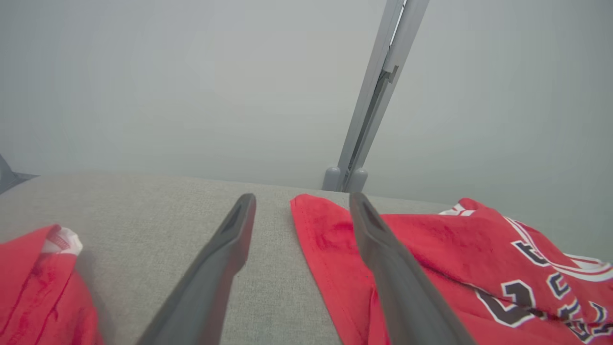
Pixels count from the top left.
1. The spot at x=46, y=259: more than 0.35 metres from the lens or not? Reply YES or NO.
NO
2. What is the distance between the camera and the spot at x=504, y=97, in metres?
0.518 metres
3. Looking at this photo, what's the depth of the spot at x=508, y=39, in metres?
0.448 metres
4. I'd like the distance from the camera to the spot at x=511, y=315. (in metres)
0.201 metres
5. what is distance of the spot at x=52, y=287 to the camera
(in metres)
0.156 metres
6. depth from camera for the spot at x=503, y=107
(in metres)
0.530 metres
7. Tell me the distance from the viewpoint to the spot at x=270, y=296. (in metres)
0.207 metres
